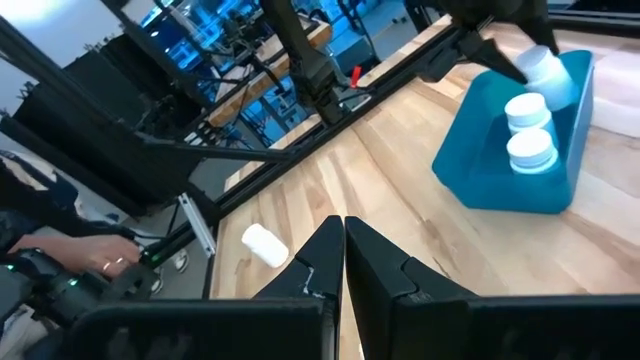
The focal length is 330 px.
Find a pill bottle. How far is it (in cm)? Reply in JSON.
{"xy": [541, 65], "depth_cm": 33.7}
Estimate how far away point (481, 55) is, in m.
0.331
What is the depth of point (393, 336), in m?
0.063
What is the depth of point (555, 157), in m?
0.295
